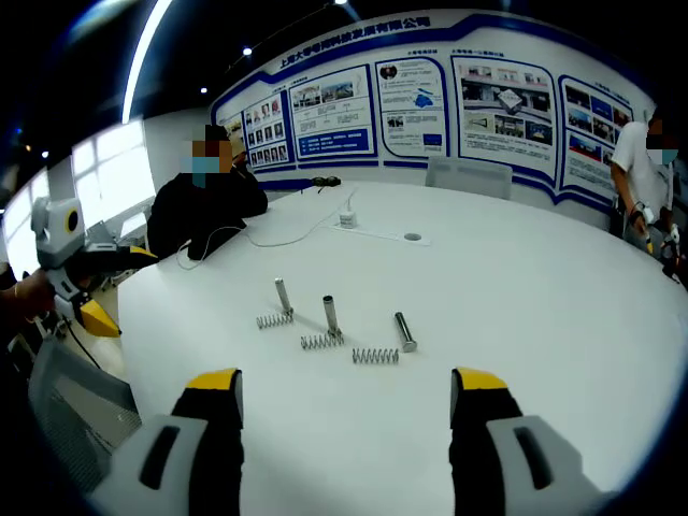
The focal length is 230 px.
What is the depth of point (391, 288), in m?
0.35
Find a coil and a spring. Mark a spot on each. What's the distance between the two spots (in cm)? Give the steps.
Coil: at (316, 341), depth ~ 26.8 cm
Spring: at (361, 355), depth ~ 24.7 cm
Difference in the image plane ~ 5.6 cm
Depth difference = 26.8 - 24.7 = 2.1 cm
Straight-line distance = sqrt(difference in the image plane**2 + depth difference**2) = sqrt(5.6**2 + 2.1**2) = 6.0 cm
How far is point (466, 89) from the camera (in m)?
1.32
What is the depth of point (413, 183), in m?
2.14
